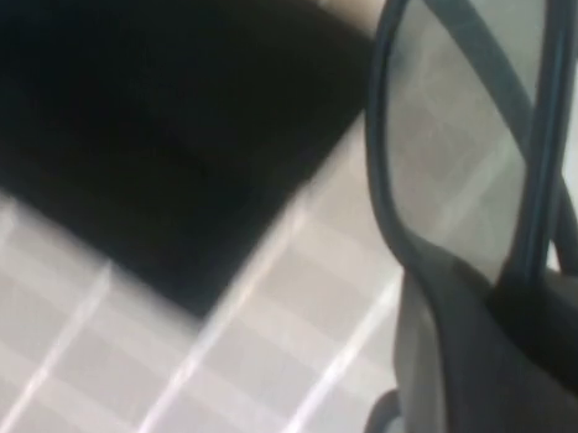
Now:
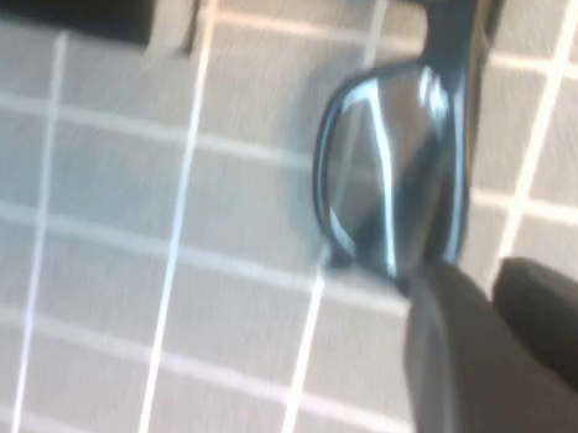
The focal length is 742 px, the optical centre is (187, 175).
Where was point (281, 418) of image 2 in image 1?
out of view
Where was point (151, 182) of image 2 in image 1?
[138, 388]
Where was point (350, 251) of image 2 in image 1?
out of view
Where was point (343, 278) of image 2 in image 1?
out of view
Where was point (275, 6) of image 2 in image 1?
[285, 305]
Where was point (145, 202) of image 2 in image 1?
[127, 401]
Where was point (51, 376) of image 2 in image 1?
out of view
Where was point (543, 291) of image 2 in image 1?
on the gripper
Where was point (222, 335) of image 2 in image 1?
out of view
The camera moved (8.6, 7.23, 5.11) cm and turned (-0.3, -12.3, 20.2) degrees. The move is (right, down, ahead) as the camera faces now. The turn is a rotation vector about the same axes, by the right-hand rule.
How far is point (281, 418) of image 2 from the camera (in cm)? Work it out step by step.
Match in image 1: out of view, so can't triangulate
Depth ~ 24.5 cm
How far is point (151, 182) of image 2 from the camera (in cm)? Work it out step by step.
Match in image 1: (138, 388)
Lens distortion: small
With the camera's turn undone = (138, 388) rotated by (0.3, 12.3, -20.2) degrees = (373, 364)
Parallax in x = 373 - 151 = 222 px
Pixels from centre = 373 - 187 = 186 px
Depth = (focal length * move right - pixels from centre * move ahead) / parallax = (742 * 8.6 - 186 * 5.11) / 222 = (6381.2 - 950.46) / 222 = 5430.74 / 222 = 24.5 cm
